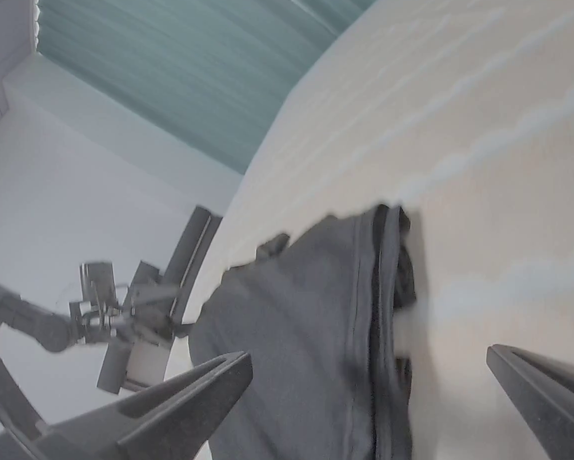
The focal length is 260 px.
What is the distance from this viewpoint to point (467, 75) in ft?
0.457

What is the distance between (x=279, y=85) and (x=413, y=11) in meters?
1.559

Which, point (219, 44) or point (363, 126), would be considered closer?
point (363, 126)

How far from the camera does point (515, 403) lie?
0.048 metres

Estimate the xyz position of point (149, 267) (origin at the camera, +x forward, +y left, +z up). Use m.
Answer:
(2.114, 1.147, -0.304)

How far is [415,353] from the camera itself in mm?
96

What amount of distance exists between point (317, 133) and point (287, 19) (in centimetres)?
140.7

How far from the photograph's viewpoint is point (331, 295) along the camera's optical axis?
0.145 meters

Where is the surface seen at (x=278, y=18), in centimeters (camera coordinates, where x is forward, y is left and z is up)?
(130.5, 12.6, 123.8)

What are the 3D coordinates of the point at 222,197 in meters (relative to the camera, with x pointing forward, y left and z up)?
(2.470, 0.603, 0.295)

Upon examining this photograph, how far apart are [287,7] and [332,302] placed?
1.709 m

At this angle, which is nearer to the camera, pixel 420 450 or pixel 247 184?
pixel 420 450

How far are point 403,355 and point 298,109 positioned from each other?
0.716 metres

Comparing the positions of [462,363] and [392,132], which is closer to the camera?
[462,363]

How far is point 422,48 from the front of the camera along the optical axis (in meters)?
0.223

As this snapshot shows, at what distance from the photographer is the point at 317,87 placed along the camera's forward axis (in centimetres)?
65.4

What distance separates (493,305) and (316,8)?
169.2cm

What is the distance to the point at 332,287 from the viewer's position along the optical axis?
14.6 centimetres

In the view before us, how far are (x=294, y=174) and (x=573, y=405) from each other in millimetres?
394

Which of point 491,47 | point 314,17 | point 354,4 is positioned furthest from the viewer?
point 314,17

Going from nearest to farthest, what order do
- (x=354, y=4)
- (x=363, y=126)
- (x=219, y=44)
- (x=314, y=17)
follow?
(x=363, y=126)
(x=354, y=4)
(x=314, y=17)
(x=219, y=44)

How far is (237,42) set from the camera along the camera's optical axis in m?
1.509

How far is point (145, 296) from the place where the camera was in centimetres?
34.7
